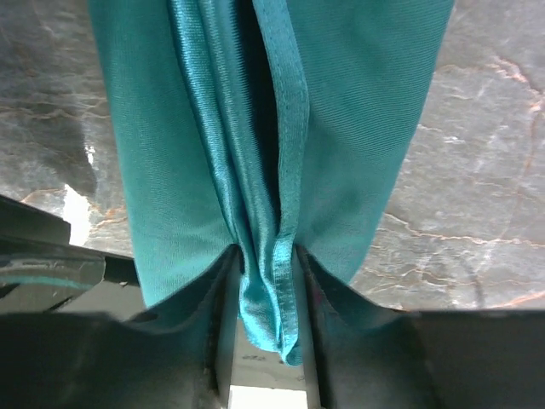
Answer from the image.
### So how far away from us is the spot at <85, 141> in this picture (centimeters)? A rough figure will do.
12 cm

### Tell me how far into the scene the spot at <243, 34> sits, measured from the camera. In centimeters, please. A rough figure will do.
9 cm

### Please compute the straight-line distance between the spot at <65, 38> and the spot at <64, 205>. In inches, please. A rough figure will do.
3 in

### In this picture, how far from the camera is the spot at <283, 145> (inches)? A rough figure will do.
5 in

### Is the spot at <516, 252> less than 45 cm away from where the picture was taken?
yes

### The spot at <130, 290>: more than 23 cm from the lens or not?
no

